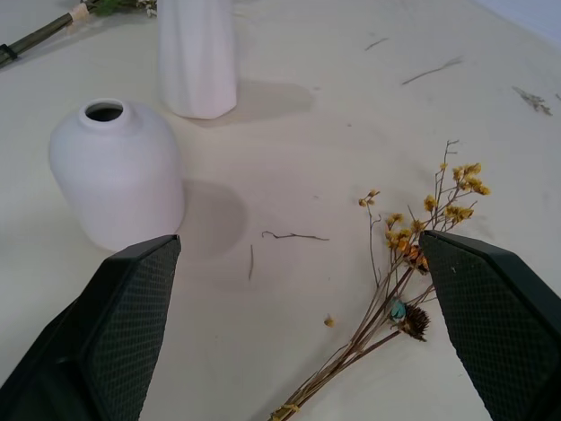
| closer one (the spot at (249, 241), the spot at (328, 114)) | The spot at (249, 241) |
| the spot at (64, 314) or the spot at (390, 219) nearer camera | The spot at (64, 314) |
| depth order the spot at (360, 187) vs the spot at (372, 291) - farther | The spot at (360, 187) |
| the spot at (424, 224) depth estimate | 30 centimetres |
